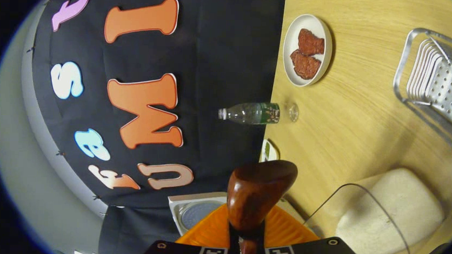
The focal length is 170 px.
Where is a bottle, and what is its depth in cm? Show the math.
Position in the image: (246, 113)
Opposite edges: (218, 113), (298, 113)
Size in pixels = 298 − 218 = 80 px
True size ≈ 21.0 cm
Depth = focal length × true size / size in pixels = 170 × 21.0 / 80 = 44.6 cm
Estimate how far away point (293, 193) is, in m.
0.525
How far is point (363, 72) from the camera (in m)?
0.231
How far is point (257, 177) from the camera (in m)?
0.085
